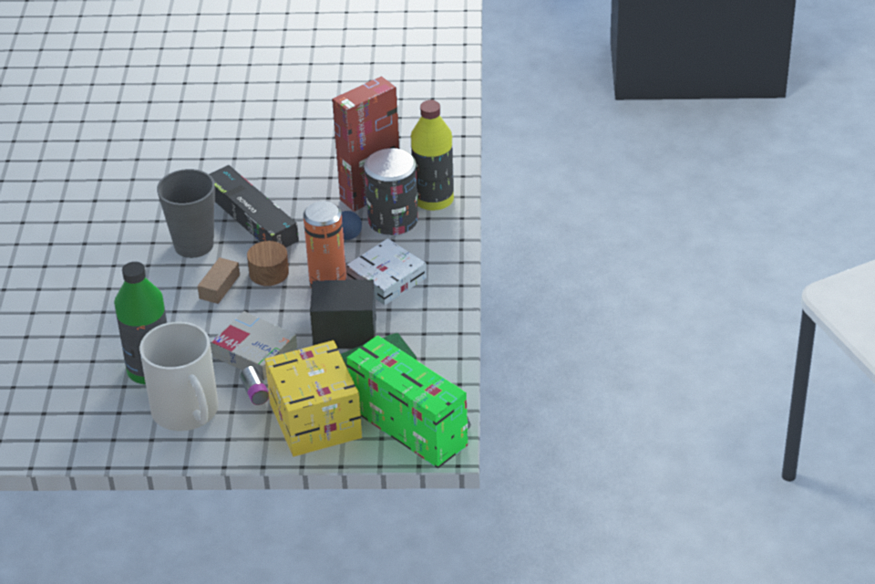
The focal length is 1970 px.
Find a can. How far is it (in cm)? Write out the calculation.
Pixel: (324, 242)
Opposite edges: (320, 201), (328, 279)
Apparent span = sqrt((328 - 320)^2 + (279 - 201)^2) = 78 px
Actual span: about 11.3 cm
Depth = focal length * actual span / apparent span = 1970 * 11.3 / 78 = 285.4 cm
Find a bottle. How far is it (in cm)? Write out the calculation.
Pixel: (137, 316)
Opposite edges: (119, 326), (166, 318)
Apparent span = sqrt((166 - 119)^2 + (326 - 318)^2) = 48 px
Actual span: about 6.3 cm
Depth = focal length * actual span / apparent span = 1970 * 6.3 / 48 = 258.6 cm
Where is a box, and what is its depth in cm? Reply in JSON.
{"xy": [252, 343], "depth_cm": 268.2}
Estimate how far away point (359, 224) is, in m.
2.865
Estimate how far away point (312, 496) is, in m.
3.741
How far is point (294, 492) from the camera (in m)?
3.751
